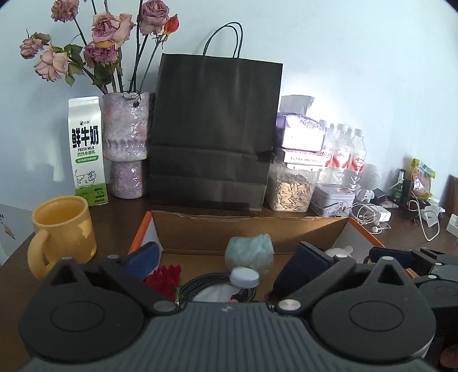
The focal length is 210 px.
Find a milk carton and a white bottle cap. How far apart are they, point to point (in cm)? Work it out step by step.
Milk carton: at (85, 115), depth ~ 33.6 cm
White bottle cap: at (242, 277), depth ~ 21.3 cm
Gap across the image ~ 38.3 cm
Depth gap = 33.6 - 21.3 = 12.3 cm
Straight-line distance = sqrt(gap across the image**2 + depth gap**2) = sqrt(38.3**2 + 12.3**2) = 40.2 cm
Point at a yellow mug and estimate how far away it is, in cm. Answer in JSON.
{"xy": [62, 224], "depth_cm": 20.9}
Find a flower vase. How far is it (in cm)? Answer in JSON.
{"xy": [128, 112], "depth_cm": 38.3}
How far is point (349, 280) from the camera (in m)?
0.08
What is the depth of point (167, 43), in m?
0.42
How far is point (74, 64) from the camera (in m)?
0.29
